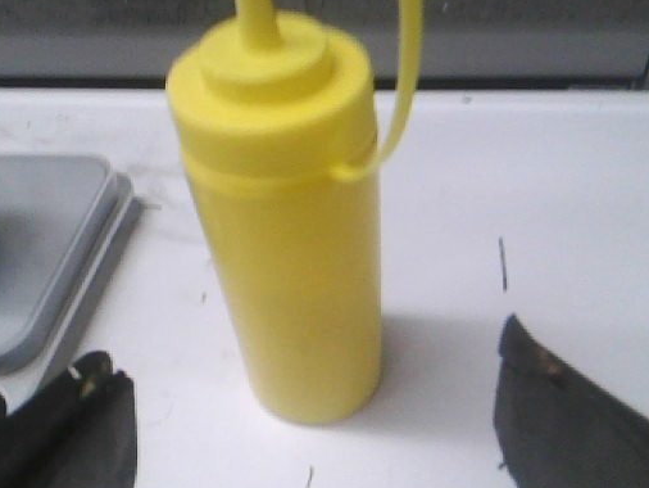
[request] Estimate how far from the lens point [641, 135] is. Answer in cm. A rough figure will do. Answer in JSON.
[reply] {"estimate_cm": 40}
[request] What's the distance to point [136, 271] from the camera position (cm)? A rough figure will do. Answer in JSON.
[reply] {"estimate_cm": 35}
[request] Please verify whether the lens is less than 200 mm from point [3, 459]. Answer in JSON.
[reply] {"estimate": true}
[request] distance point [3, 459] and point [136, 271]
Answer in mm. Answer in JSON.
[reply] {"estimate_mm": 279}
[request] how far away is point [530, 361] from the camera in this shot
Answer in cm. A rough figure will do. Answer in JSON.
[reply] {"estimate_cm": 10}
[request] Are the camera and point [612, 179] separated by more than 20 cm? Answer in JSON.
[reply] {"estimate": true}
